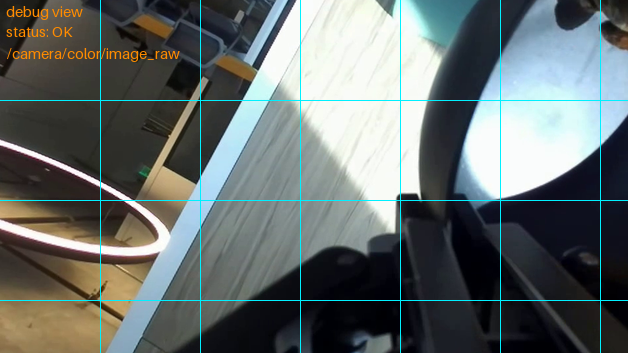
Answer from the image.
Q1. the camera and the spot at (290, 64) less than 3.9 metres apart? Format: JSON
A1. {"answer": true}

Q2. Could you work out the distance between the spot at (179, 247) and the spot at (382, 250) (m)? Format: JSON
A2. {"answer_m": 1.9}

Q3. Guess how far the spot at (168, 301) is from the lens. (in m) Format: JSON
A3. {"answer_m": 1.9}

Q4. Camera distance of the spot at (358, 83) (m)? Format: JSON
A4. {"answer_m": 1.9}

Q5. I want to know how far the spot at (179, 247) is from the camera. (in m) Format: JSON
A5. {"answer_m": 2.0}

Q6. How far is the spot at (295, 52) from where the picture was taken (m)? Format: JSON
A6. {"answer_m": 2.0}

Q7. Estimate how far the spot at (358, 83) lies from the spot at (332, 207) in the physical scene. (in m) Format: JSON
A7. {"answer_m": 0.5}

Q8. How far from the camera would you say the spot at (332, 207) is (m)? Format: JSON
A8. {"answer_m": 1.9}

